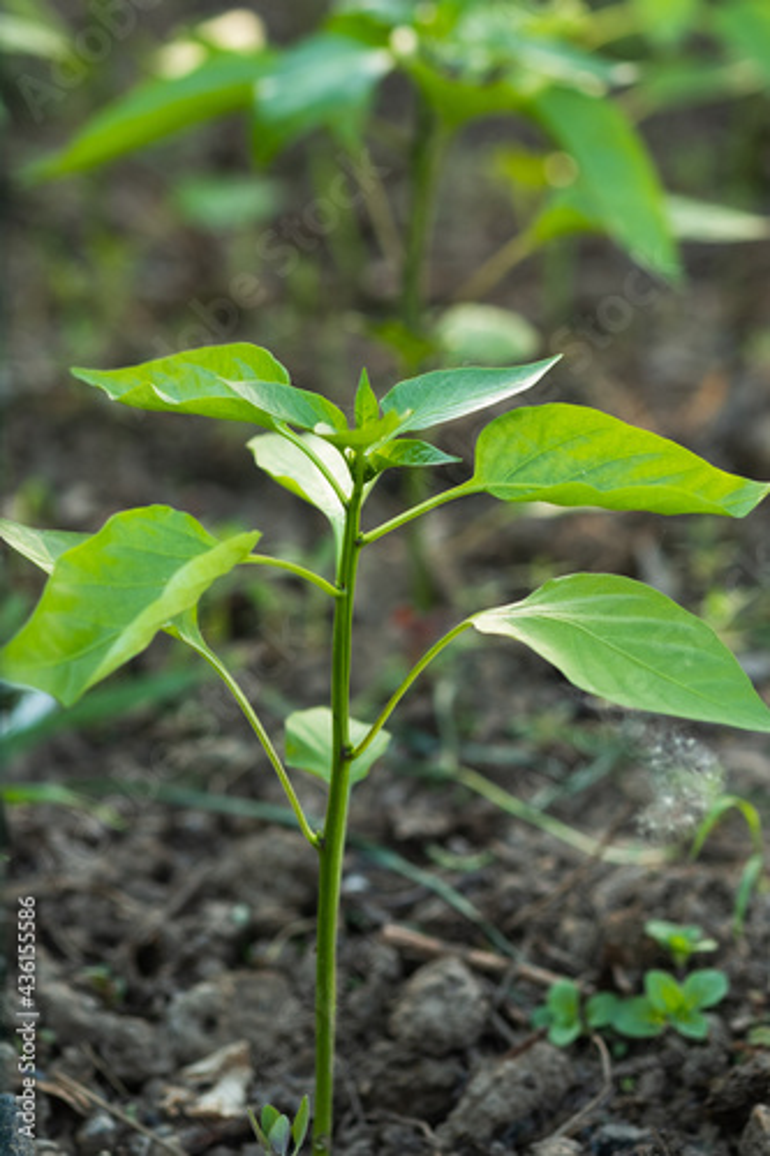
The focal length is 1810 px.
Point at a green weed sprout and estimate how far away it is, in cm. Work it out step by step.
Position in the image: (634, 1009)
Edges: (532, 1020), (724, 995)
Size in pixels = √((724 - 532)² + (1020 - 995)²) = 194 px
Physical size ≈ 4.9 cm
Distance from the camera = focal length × physical size / size in pixels = 1810 × 4.9 / 194 = 45.7 cm
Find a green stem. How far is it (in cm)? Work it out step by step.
Position in the image: (419, 211)
Edges: (410, 327), (424, 98)
Size in pixels = √((424 - 410)² + (327 - 98)²) = 229 px
Physical size ≈ 8.3 cm
Distance from the camera = focal length × physical size / size in pixels = 1810 × 8.3 / 229 = 65.6 cm
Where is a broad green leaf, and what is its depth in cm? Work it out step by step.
Position in the image: (218, 387)
Edges: (72, 371), (341, 410)
Size in pixels = √((341 - 72)² + (410 - 371)²) = 272 px
Physical size ≈ 5.7 cm
Distance from the camera = focal length × physical size / size in pixels = 1810 × 5.7 / 272 = 37.9 cm
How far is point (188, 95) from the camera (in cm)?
62.9
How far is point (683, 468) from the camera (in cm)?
37.5
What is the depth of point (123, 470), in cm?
79.4
